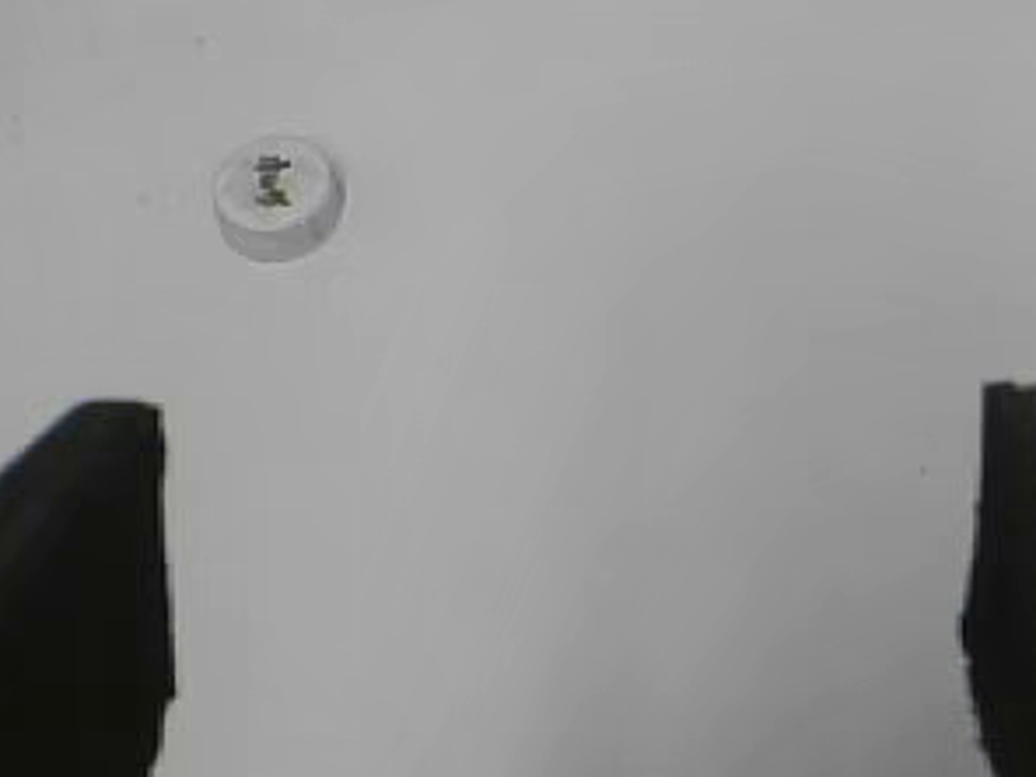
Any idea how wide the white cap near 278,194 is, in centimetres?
3.0 cm.
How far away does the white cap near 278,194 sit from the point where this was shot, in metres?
0.408 m.
